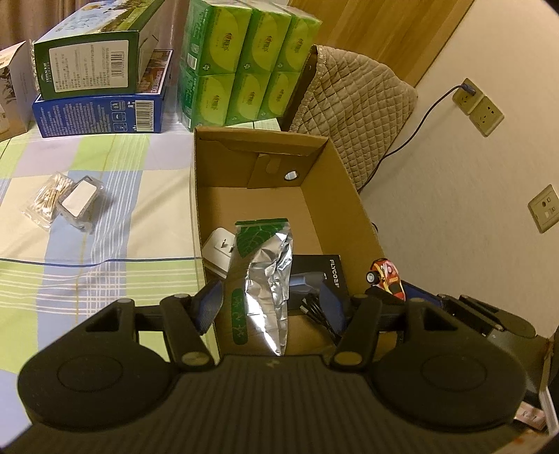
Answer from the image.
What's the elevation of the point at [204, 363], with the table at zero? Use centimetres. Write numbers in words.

Twenty-nine centimetres.

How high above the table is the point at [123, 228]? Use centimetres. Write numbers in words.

Zero centimetres.

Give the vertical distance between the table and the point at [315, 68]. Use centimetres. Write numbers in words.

Fourteen centimetres.

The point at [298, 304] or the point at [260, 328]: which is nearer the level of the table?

The point at [298, 304].

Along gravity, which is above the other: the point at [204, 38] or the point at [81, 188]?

The point at [204, 38].

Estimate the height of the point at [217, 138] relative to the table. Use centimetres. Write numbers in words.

Eleven centimetres.

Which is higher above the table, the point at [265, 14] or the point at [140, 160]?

The point at [265, 14].

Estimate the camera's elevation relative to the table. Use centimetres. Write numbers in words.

Thirty-six centimetres.

